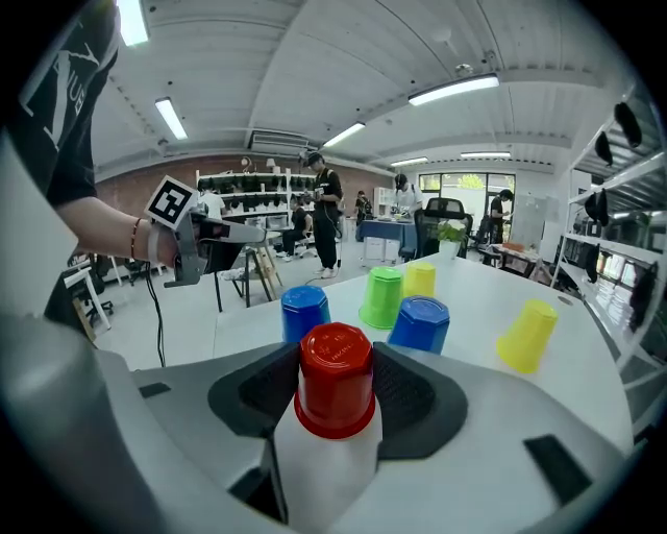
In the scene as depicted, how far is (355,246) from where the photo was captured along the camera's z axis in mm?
4036

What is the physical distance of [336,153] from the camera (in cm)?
417.0

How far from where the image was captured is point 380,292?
207 millimetres

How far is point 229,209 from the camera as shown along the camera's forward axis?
2.892 metres

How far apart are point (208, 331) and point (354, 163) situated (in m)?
5.301

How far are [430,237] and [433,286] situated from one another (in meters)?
1.217

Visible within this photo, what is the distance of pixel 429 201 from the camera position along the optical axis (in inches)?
47.10

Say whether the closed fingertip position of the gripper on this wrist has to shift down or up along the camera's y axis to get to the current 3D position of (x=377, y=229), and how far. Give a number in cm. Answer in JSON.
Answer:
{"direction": "up", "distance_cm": 58.3}

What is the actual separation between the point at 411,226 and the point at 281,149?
3.583 metres

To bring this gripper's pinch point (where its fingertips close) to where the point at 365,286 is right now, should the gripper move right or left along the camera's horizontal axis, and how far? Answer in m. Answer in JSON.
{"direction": "right", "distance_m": 0.076}

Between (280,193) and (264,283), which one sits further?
(280,193)

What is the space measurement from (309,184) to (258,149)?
1523 mm

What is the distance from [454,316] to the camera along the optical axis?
0.227 metres

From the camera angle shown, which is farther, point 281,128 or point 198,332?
point 281,128

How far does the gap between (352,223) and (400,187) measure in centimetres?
254.7

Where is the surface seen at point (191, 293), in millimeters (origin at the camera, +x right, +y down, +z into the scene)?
(-1990, 370, 1736)

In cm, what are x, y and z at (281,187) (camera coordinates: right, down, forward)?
(-122.9, -186.4, 336.3)

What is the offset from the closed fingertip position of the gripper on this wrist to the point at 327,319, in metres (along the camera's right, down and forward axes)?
(0.000, 0.002, 0.052)

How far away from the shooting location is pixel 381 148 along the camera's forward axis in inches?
150.06

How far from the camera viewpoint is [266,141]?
2735mm

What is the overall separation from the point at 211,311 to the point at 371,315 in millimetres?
1893

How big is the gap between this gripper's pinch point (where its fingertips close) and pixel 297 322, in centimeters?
4.8

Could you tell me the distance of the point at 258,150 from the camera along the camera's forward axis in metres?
3.130

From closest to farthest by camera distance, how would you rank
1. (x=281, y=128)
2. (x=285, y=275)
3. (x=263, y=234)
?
(x=263, y=234) → (x=285, y=275) → (x=281, y=128)

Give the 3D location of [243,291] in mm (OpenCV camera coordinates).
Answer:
(-1131, 305, 1792)

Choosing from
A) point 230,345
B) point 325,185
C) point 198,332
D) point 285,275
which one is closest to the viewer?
point 230,345
